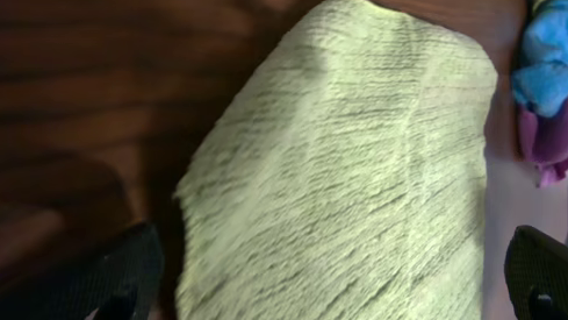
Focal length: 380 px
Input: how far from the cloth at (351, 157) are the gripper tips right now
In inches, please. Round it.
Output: Approx. 3 inches
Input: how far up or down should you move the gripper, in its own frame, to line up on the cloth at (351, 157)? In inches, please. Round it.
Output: 1 inch down
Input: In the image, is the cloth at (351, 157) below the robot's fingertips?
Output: No
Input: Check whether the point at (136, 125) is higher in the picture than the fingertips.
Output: Yes
